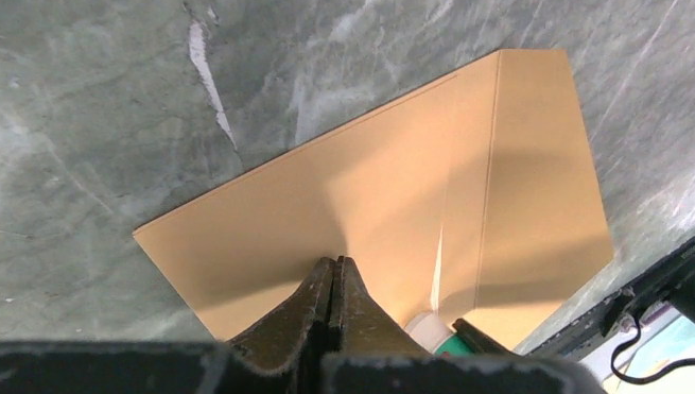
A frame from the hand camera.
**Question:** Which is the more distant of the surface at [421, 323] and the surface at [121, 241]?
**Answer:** the surface at [421, 323]

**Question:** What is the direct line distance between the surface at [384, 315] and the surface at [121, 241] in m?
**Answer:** 0.063 m

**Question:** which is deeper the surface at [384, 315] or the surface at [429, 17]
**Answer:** the surface at [429, 17]

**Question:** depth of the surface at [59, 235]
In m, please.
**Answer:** 0.097 m

